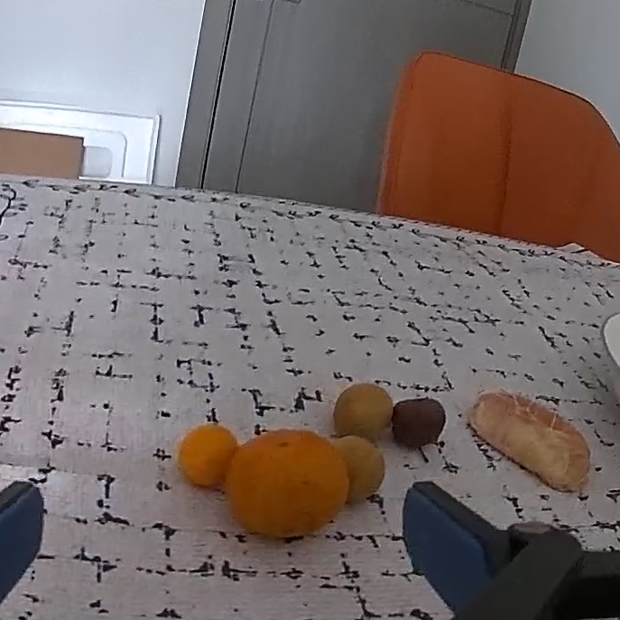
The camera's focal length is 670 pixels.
Find the true width of the small orange fruit at (286, 485). Measure in cm. Answer in a sentence.
Answer: I'd put it at 4.4 cm.
Is the dark brown fruit at (421, 415) nearer the camera than the small orange fruit at (286, 485), or is it the reverse? Answer in a sentence.
Answer: The small orange fruit is closer.
